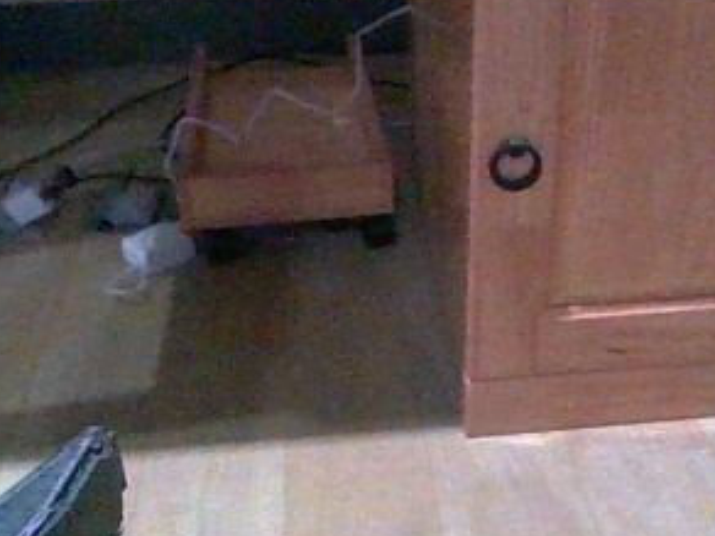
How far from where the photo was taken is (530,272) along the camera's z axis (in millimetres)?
787

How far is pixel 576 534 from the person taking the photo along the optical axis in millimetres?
805

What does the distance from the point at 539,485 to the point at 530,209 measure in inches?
10.18

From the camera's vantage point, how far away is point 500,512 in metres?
0.834

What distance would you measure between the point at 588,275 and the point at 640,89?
157 mm

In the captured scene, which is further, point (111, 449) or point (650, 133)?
point (650, 133)

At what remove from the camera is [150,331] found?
1.102 metres

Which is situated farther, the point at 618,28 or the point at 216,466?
the point at 216,466

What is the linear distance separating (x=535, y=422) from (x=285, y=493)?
230mm

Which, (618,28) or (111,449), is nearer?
(111,449)

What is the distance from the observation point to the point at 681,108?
0.727 meters

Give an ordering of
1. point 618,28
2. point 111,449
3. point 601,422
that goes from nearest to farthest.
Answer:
point 111,449
point 618,28
point 601,422

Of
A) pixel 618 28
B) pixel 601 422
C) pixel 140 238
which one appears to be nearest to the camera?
pixel 618 28

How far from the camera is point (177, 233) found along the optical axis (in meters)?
1.266

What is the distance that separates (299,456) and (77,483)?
837 millimetres

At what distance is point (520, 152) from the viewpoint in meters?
0.751

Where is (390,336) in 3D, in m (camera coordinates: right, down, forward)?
(0.037, 0.074, 1.062)

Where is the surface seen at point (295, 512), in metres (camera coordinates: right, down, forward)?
(-0.053, 0.211, 0.852)

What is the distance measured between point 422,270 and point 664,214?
1.424 feet

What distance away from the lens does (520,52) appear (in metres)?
0.701

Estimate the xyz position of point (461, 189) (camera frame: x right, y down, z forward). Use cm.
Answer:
(8.9, -6.7, 82.7)

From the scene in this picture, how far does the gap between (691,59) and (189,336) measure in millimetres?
622

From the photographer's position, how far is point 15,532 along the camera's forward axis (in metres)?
0.084
